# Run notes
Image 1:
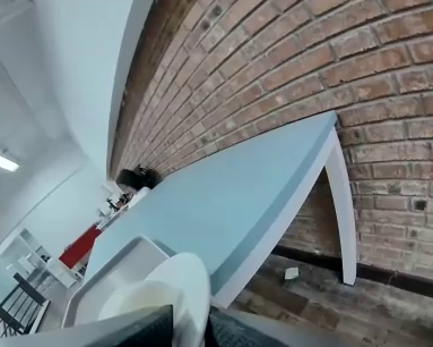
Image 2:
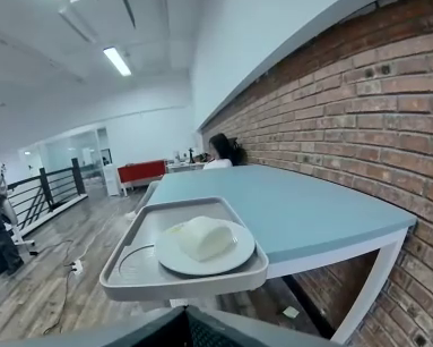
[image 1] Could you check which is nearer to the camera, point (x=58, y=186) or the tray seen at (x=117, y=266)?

the tray seen at (x=117, y=266)

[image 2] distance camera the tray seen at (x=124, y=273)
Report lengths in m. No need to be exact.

0.2 metres

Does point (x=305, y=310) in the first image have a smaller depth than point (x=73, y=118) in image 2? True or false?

true

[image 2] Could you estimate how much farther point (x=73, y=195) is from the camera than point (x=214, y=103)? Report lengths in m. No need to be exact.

1.5 metres

